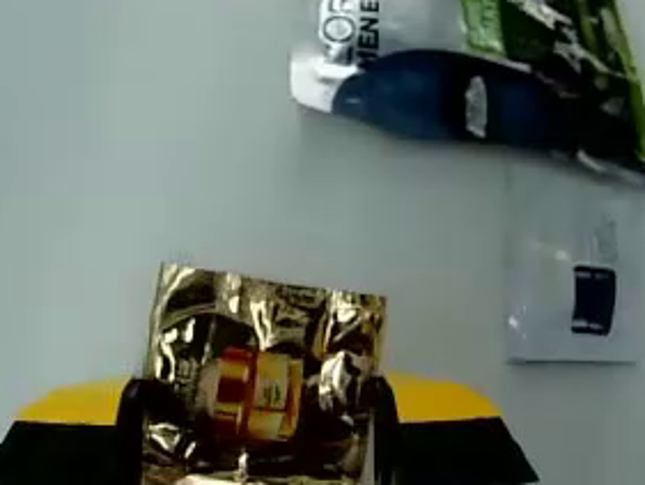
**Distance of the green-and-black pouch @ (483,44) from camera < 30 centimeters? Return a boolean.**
true

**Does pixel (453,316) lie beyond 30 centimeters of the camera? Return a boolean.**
false

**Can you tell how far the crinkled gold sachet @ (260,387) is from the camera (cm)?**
around 12.2 centimeters

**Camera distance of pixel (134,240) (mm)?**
around 135 millimeters

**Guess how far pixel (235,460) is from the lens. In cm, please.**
around 11.8 centimeters

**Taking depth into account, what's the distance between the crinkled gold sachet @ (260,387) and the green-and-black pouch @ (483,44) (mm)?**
around 144 millimeters

